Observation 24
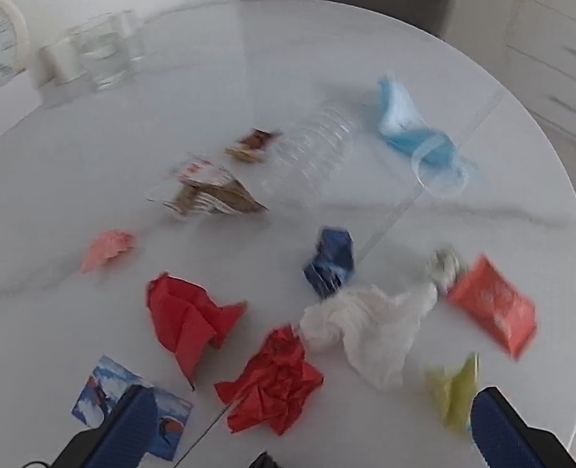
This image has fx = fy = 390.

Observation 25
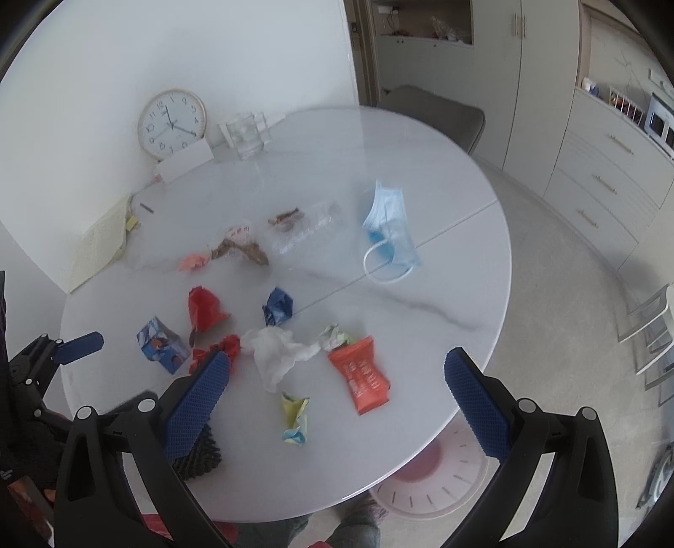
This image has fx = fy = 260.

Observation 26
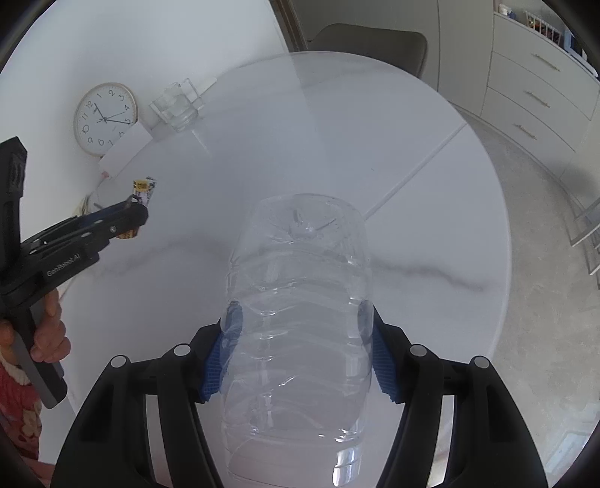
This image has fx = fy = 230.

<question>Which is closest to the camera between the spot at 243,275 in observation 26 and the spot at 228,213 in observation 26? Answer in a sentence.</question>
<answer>The nearer to the camera, of the spot at 243,275 in observation 26 and the spot at 228,213 in observation 26, is the spot at 243,275 in observation 26.</answer>
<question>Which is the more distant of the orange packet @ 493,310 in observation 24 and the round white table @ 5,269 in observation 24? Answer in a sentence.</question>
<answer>Between the orange packet @ 493,310 in observation 24 and the round white table @ 5,269 in observation 24, the greater distance from the camera belongs to the round white table.</answer>
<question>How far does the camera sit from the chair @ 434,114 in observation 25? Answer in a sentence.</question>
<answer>Measured from the camera, the chair @ 434,114 in observation 25 is 64.4 centimetres away.</answer>
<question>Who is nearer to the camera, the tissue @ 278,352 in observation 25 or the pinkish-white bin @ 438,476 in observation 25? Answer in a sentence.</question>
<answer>Of the two, the tissue @ 278,352 in observation 25 and the pinkish-white bin @ 438,476 in observation 25, the one nearest the camera is the tissue.</answer>
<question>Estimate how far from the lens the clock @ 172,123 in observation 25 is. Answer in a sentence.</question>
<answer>The clock @ 172,123 in observation 25 has a depth from the camera of 63.0 centimetres.</answer>
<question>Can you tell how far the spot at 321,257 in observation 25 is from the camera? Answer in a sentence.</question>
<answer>The depth of the spot at 321,257 in observation 25 is 41.0 centimetres.</answer>
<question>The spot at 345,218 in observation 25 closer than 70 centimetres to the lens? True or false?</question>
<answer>true</answer>
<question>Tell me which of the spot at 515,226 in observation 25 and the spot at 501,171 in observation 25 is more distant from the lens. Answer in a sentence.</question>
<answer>Of the pair the spot at 515,226 in observation 25 and the spot at 501,171 in observation 25, the one farther out is the spot at 501,171 in observation 25.</answer>
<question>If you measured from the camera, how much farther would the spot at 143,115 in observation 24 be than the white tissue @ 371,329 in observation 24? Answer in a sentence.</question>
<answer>Behind the white tissue @ 371,329 in observation 24, at a greater camera distance, sits the spot at 143,115 in observation 24, by 24.3 centimetres.</answer>
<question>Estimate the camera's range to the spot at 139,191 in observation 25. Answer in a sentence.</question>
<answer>The spot at 139,191 in observation 25 appears at a camera distance of 74.8 centimetres.</answer>
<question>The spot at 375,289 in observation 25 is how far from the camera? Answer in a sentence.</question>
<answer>Looking through the camera, the spot at 375,289 in observation 25 is about 36.1 centimetres away.</answer>
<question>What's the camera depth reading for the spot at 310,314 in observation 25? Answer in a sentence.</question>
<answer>The depth at the spot at 310,314 in observation 25 is 35.4 centimetres.</answer>
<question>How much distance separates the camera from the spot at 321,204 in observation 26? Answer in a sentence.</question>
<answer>The spot at 321,204 in observation 26 sits 15.1 centimetres from the camera.</answer>
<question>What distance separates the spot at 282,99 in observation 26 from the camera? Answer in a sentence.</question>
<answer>The spot at 282,99 in observation 26 sits 43.3 centimetres from the camera.</answer>
